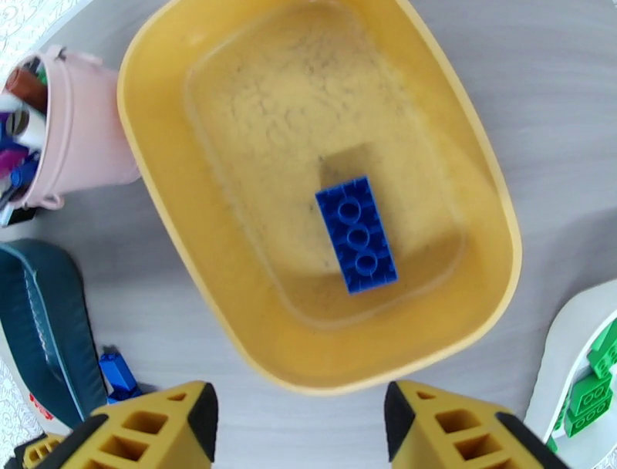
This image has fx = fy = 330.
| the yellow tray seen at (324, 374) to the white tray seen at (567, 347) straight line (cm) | 20.0 |
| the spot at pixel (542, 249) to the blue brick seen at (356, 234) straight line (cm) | 14.3 |
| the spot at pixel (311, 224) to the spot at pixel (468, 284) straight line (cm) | 10.6 |
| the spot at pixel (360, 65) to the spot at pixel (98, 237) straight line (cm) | 25.9 |
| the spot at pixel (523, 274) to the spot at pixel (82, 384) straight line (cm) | 41.9 |
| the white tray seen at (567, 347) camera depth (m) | 0.179 |
